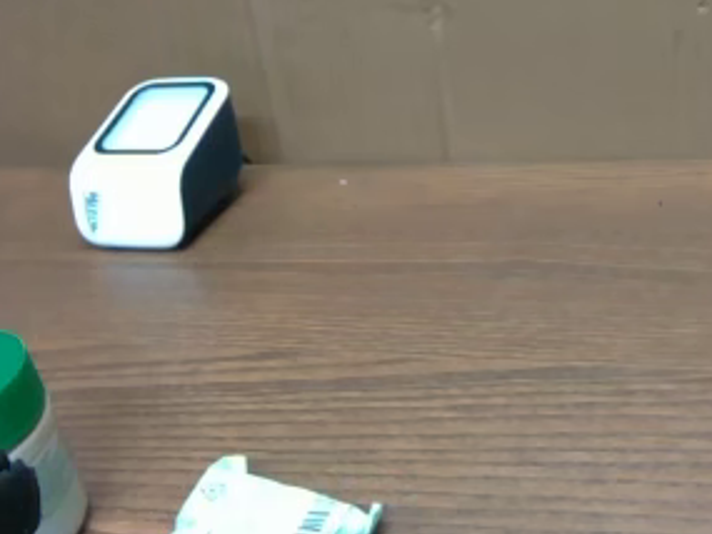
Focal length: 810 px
What depth would a depth sensor at the camera report for pixel 540,16?
Roughly 0.566 m.

Pixel 640,320 is how far from the camera?
Roughly 0.426 m.

Please determine whether pixel 88,248 is closer to the camera than pixel 543,500. (Y/N)
N.

